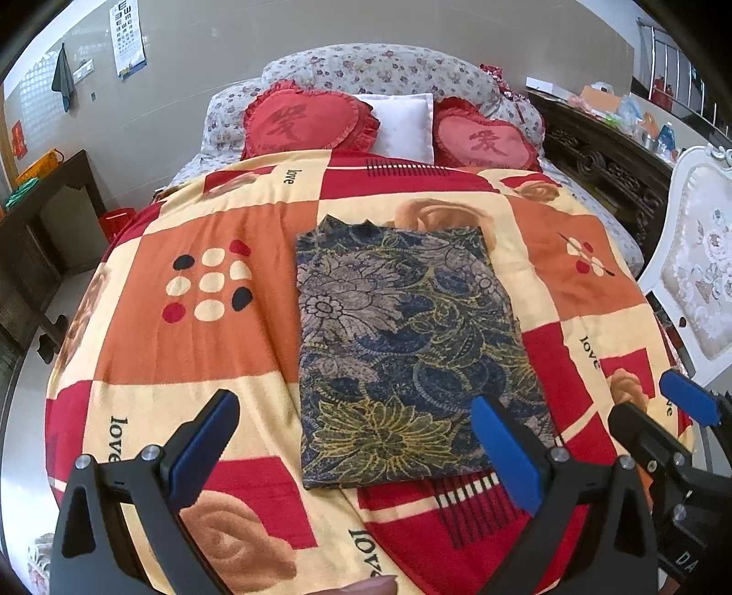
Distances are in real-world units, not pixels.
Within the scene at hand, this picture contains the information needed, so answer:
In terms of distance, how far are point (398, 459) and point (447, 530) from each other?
79 millimetres

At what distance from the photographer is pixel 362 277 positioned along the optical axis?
0.314m

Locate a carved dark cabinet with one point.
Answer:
[604,169]

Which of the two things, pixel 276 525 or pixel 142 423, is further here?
pixel 142 423

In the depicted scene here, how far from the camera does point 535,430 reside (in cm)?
19.3

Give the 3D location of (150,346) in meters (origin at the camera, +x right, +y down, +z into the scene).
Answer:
(-0.240, 0.040, 0.267)

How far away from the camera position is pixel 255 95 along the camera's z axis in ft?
2.339

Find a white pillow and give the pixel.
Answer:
(405,124)

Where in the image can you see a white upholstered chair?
(700,274)

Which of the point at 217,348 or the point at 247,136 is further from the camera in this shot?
the point at 247,136

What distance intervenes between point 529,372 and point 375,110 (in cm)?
82.4

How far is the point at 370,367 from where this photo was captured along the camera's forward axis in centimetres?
24.8

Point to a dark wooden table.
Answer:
(40, 214)

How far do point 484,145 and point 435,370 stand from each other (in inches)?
33.78

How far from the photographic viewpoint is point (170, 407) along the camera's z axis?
0.753ft

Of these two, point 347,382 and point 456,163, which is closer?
point 347,382

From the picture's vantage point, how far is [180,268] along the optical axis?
0.331 meters

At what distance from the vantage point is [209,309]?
11.91 inches

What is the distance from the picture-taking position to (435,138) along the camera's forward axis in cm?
78.2

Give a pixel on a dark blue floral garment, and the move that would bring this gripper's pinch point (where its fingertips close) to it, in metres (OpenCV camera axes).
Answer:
[402,348], offset (0.045, -0.002, 0.123)

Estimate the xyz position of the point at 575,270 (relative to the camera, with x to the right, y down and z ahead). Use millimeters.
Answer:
(361, -68, 348)

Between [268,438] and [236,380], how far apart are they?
68mm
